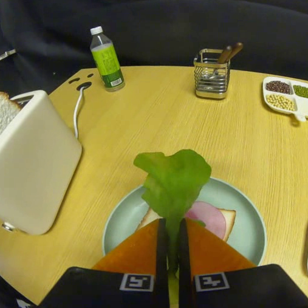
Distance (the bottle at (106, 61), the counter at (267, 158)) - 0.47 metres
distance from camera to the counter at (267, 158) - 0.30 metres
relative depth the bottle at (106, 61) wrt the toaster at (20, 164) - 0.25 metres
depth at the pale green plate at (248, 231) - 0.22 metres
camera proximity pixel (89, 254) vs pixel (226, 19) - Pixel (89, 254)
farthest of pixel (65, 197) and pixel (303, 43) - Pixel (303, 43)
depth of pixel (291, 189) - 0.25 metres
